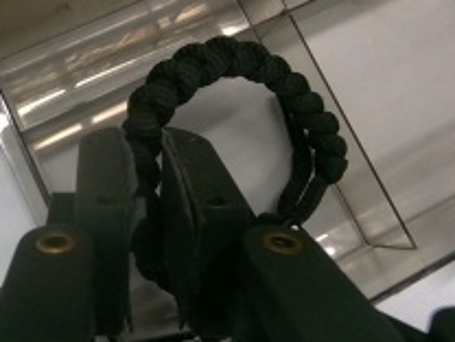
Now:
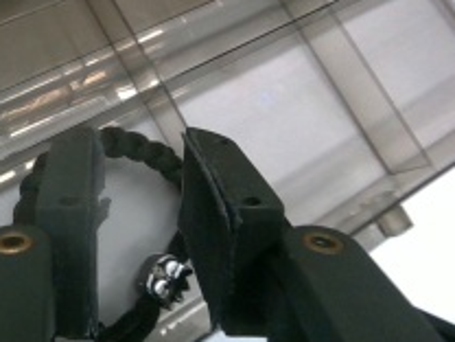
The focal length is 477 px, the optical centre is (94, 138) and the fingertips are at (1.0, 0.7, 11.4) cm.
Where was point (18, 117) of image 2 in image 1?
[98, 59]
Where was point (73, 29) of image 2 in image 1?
out of view
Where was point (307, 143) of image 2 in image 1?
out of view
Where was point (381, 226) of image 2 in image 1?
out of view
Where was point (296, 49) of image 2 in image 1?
out of view
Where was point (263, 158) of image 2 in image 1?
[402, 109]
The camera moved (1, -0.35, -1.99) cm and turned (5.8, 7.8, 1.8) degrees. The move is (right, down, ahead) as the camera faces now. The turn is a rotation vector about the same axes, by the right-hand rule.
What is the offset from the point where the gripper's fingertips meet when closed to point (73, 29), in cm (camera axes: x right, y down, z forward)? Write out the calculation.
In image 1: out of view, so can't triangulate
Depth by eye ≈ 16.8 cm
Right of the camera = (x - centre x) · depth / focal length = (73 - 94) · 16.8 / 477 = -0.7 cm
Down from the camera = (y - centre y) · depth / focal length = (29 - 138) · 16.8 / 477 = -3.8 cm
Offset = (right, down, depth) - fingertips = (-0.7, -3.8, 16.8) - (1.0, 0.7, 11.4) = (-1.7, -4.5, 5.4) cm
Between the fingers? no
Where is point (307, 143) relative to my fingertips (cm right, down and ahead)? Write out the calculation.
In image 1: out of view, so can't triangulate
Depth by eye ≈ 17.3 cm
Right of the camera = (x - centre x) · depth / focal length = (307 - 94) · 17.3 / 477 = 7.7 cm
Down from the camera = (y - centre y) · depth / focal length = (143 - 138) · 17.3 / 477 = 0.2 cm
Offset = (right, down, depth) - fingertips = (7.7, 0.2, 17.3) - (1.0, 0.7, 11.4) = (6.7, -0.5, 5.9) cm
Between the fingers? no
